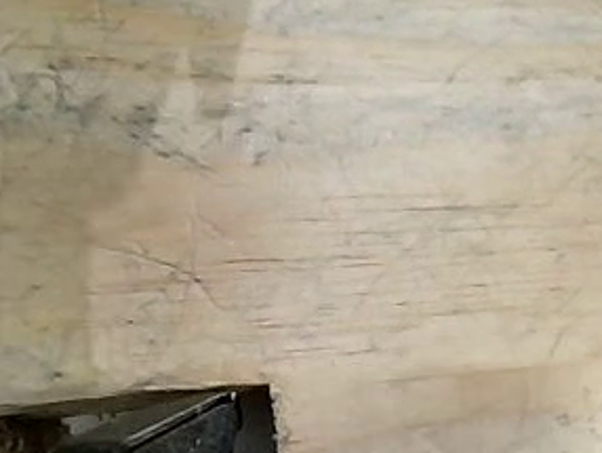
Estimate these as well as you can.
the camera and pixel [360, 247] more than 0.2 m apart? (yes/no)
No.
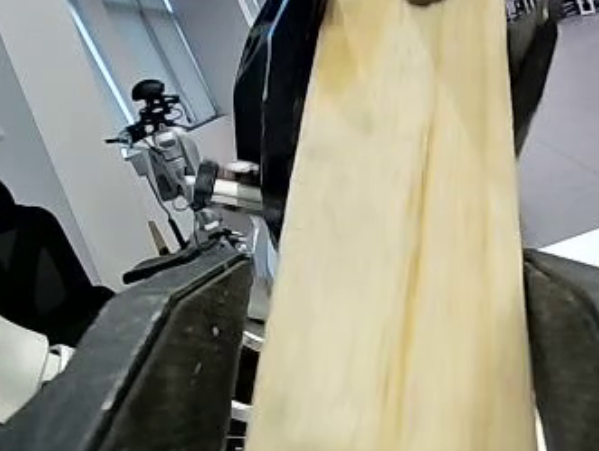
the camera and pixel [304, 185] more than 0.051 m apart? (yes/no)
Yes.
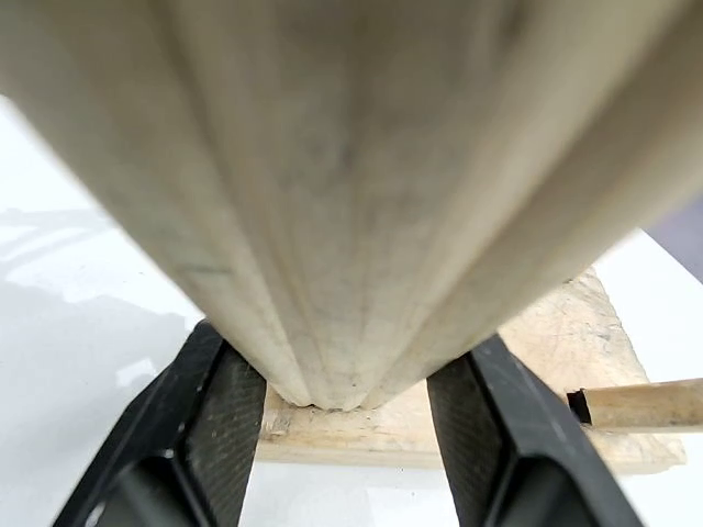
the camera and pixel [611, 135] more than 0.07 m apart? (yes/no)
No.
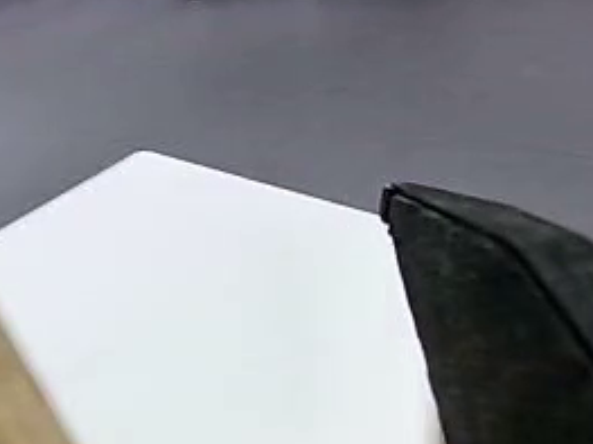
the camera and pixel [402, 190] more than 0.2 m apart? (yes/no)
No.
